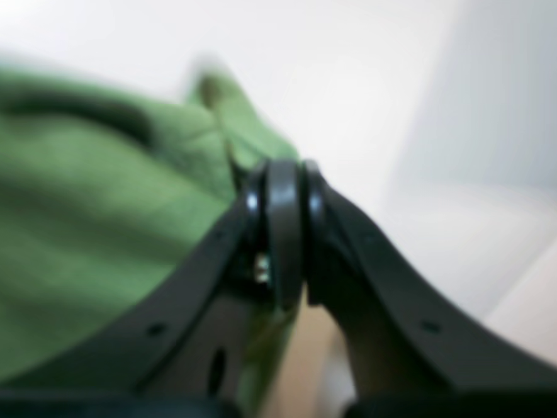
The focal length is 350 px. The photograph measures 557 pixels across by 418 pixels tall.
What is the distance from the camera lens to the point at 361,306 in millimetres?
73

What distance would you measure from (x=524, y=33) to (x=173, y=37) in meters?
0.24

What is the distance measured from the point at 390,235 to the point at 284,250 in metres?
0.14

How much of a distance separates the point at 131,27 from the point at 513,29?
0.797ft

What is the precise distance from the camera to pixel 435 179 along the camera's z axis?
0.22m

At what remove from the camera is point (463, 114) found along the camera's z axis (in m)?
0.22

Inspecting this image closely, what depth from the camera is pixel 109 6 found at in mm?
159

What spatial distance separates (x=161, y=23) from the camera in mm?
165

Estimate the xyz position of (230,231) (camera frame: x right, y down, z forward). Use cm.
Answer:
(-1.2, 0.6, 8.7)

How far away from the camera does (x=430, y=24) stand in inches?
8.17

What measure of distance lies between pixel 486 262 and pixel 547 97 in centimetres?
13.2

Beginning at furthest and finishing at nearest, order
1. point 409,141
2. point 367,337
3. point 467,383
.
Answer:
point 409,141 > point 367,337 > point 467,383

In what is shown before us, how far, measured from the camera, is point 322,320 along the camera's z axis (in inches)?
8.21

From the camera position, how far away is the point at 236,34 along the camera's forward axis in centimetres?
17.5

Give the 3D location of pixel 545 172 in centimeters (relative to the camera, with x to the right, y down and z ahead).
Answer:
(20.8, -2.8, 25.5)

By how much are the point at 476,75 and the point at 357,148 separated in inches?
4.04

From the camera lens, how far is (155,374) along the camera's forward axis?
49 millimetres

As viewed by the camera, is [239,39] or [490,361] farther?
[239,39]

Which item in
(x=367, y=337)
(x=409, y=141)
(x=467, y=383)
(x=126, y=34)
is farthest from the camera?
(x=409, y=141)

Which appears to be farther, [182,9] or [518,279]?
[518,279]

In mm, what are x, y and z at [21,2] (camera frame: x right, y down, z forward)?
(-108, -87, 150)

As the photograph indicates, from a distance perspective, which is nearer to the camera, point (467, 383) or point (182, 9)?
point (467, 383)

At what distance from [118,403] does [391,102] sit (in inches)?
8.18
